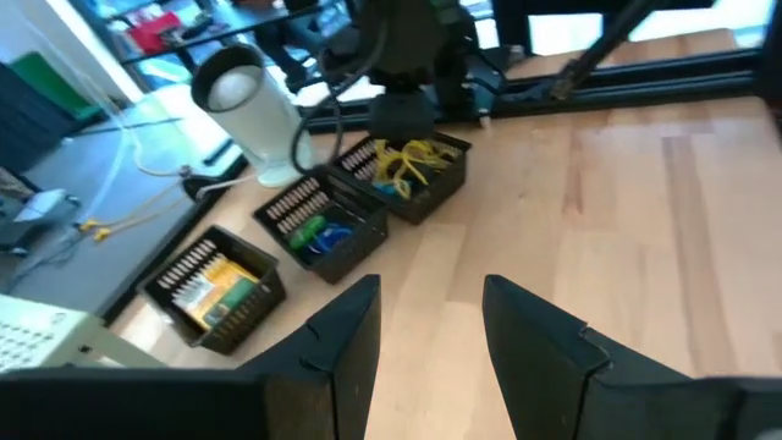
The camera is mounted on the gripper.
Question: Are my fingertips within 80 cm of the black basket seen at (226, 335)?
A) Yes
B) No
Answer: A) Yes

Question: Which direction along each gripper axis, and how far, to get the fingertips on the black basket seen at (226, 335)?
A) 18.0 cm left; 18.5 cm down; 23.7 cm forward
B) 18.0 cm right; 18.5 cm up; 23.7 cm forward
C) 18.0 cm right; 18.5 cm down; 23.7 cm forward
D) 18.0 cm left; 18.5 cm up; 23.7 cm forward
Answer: A) 18.0 cm left; 18.5 cm down; 23.7 cm forward

